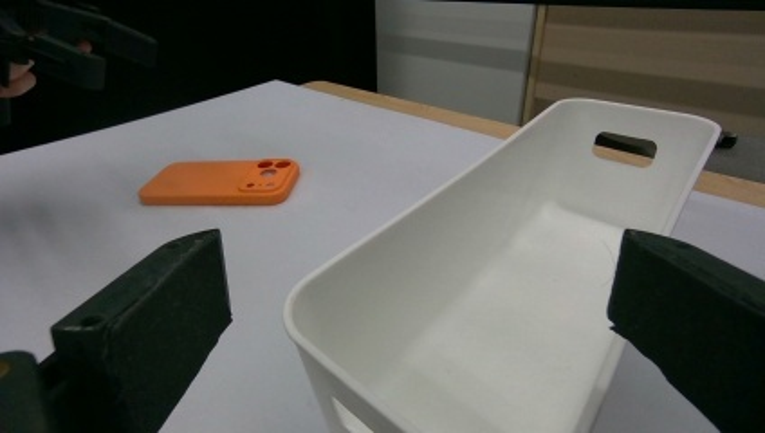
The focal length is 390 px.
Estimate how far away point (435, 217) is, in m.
0.198
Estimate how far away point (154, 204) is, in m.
0.382
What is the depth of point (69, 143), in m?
0.531
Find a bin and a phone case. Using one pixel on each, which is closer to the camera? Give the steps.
Bin: at (506, 271), depth ~ 27.4 cm
Phone case: at (221, 183), depth ~ 38.9 cm
Comparison: 27.4 < 38.9
Answer: bin
